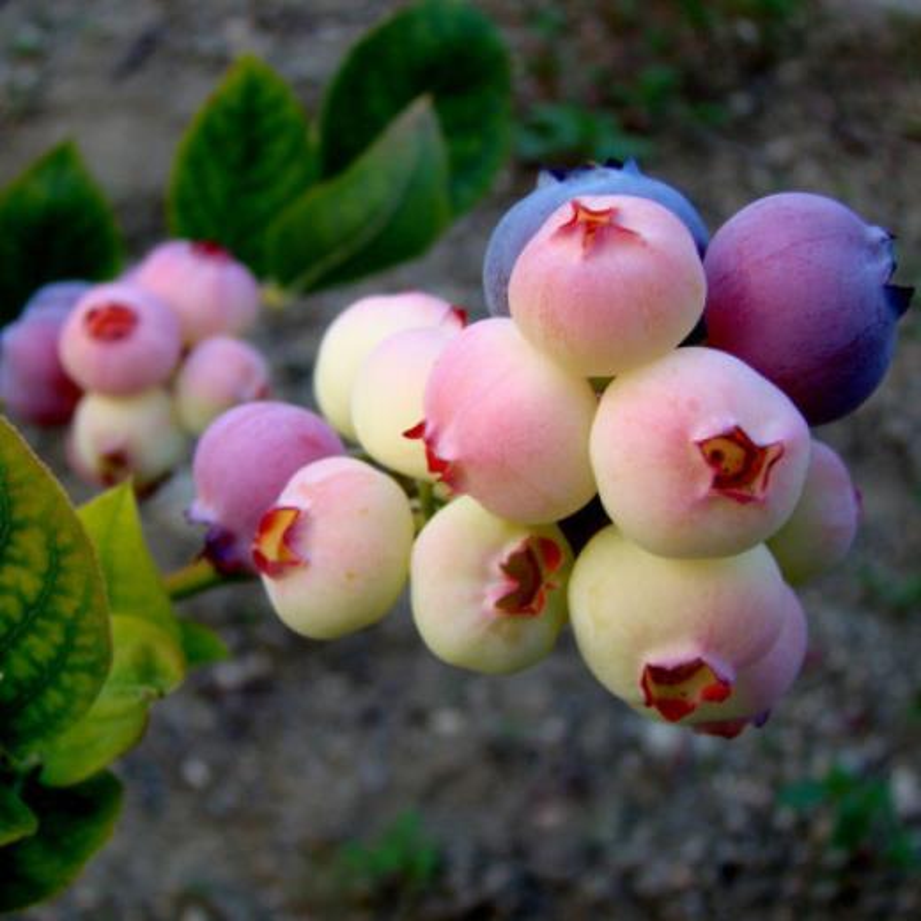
To fit around the cluster of unripe berries at (580, 447), the fingers should spread 4 cm.
